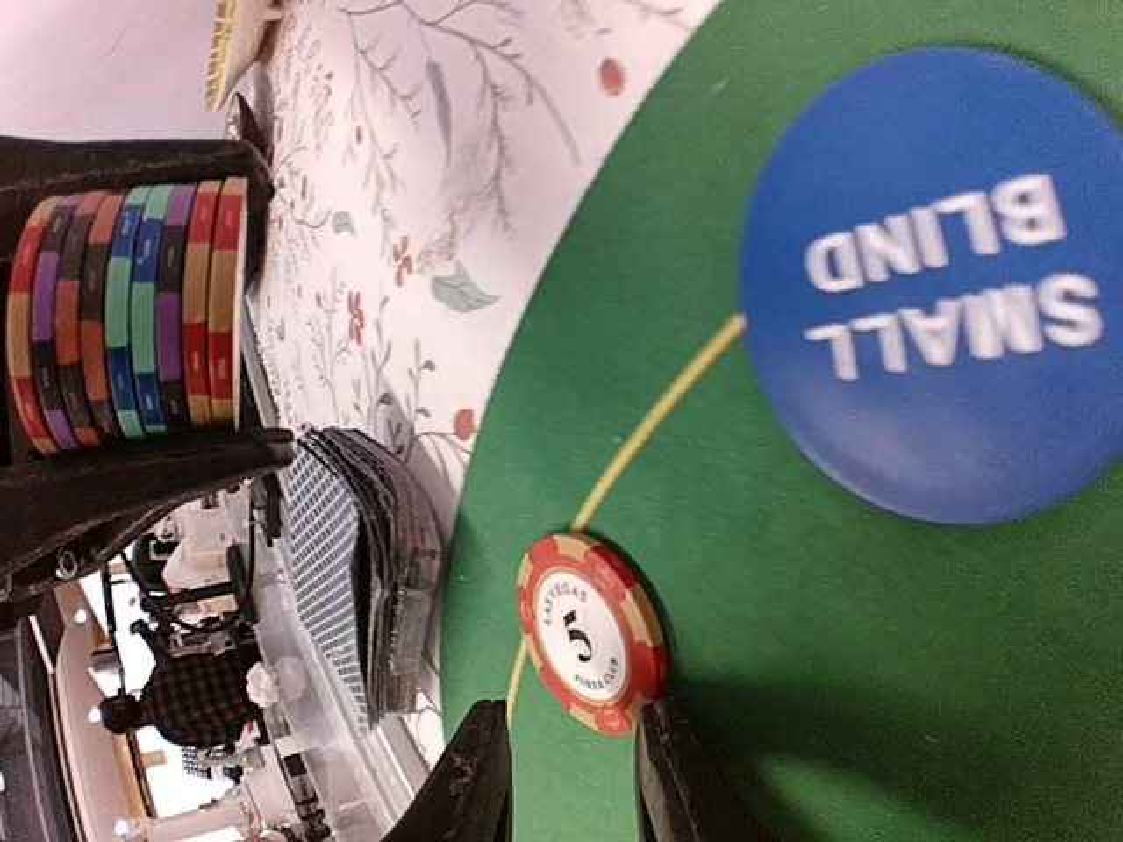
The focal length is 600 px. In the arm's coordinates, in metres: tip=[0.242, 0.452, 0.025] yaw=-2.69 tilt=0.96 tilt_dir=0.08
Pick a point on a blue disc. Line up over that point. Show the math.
Blue disc: pixel (934, 244)
Spot straight below the gripper: (614, 704)
Error right in the image: about 0.050 m
Error up in the image: about 0.074 m
Image right, in the arm's axes = (cos(yaw), sin(yaw)) = (cos(-2.69), sin(-2.69)) = (-0.900, -0.436)
Image up, in the arm's axes = (-sin(yaw), cos(yaw)) = (0.436, -0.900)
Move = error right * image right + error up * image up = 0.050 * (-0.900, -0.436) + 0.074 * (0.436, -0.900) = (-0.013, -0.088) m
New position = tip + move = (0.242, 0.452) + (-0.013, -0.088) = (0.229, 0.364) m
Length of the move = sqrt((-0.013)^2 + (-0.088)^2) = 0.089 m
Lined up to begin with (within 0.02 m)? 0.089 >= 0.02, so no
